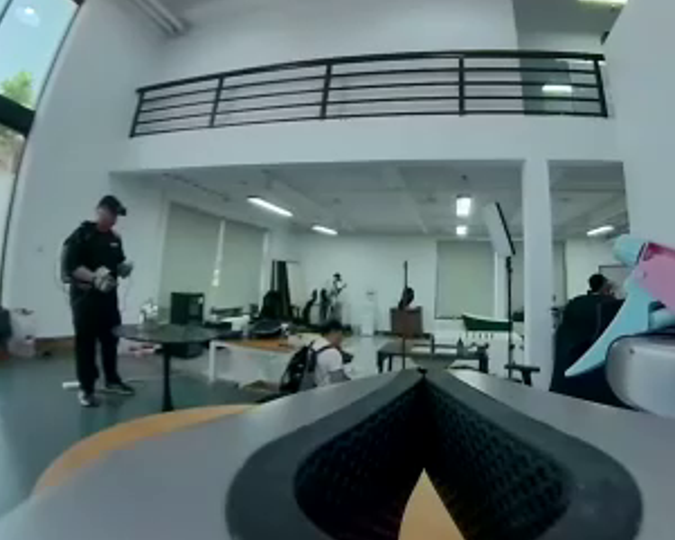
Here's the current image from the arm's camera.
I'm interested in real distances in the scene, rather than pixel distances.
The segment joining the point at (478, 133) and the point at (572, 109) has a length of 113cm.
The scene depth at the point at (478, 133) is 262cm.
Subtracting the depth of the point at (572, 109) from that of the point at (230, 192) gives 323cm.
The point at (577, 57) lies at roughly 234cm from the camera.
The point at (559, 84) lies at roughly 252cm from the camera.
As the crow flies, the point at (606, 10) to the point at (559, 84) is 234cm.
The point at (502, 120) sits 254cm from the camera.
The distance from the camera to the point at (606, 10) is 286cm.
